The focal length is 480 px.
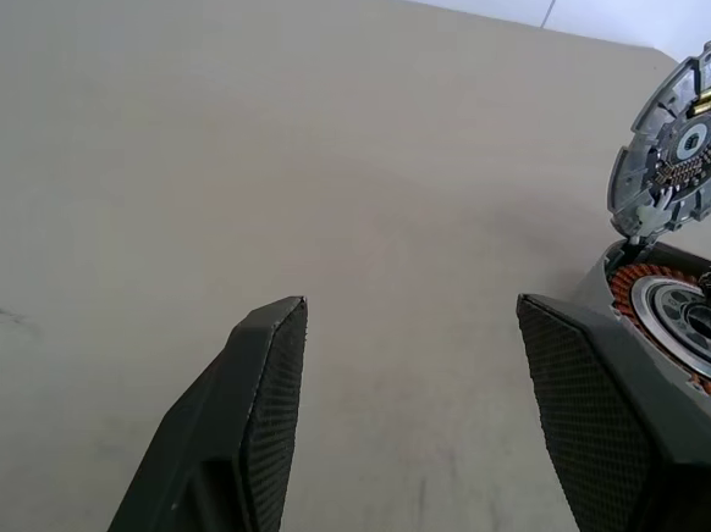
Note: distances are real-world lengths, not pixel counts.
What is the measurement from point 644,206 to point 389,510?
0.161 m

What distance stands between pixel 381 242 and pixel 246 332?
0.487 ft

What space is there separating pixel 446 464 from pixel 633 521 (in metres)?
0.095

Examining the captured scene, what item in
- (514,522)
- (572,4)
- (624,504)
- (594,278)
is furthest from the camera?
(572,4)

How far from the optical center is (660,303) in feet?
0.631

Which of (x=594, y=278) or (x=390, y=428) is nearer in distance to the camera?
(x=390, y=428)

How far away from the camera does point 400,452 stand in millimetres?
151

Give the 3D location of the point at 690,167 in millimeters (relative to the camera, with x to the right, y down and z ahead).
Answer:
(141, -41, 200)

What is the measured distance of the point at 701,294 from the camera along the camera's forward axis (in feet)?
0.660

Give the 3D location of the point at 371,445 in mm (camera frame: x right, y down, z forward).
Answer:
(5, 56, 150)

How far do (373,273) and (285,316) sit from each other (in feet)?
0.391

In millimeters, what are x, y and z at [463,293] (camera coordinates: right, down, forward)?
(48, 12, 212)

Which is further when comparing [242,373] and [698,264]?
[698,264]

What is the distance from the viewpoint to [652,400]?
0.204ft

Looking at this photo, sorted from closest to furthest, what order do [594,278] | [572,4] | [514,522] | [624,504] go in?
1. [624,504]
2. [514,522]
3. [594,278]
4. [572,4]

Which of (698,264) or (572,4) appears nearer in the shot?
(698,264)

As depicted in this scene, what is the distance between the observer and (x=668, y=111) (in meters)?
0.177

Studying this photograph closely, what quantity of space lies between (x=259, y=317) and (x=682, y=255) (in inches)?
8.19

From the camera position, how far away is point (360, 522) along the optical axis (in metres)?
0.132

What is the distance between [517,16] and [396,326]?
55.8 centimetres

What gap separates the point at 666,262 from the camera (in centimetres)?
21.6

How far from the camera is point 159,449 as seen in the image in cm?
6.4

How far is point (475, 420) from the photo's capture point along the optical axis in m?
0.166
